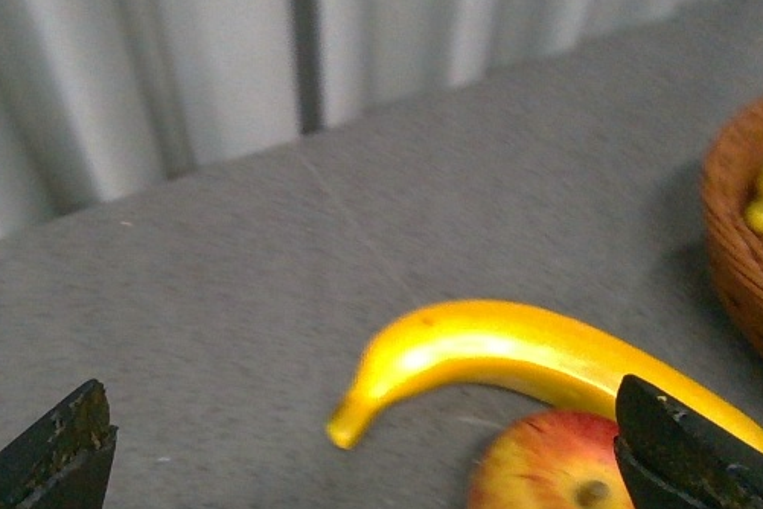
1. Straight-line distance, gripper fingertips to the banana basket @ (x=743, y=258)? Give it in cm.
Close to 27.8 cm.
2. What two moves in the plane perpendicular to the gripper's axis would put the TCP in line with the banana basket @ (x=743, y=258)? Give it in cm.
Go 20.6 cm to the right and 7.4 cm down.
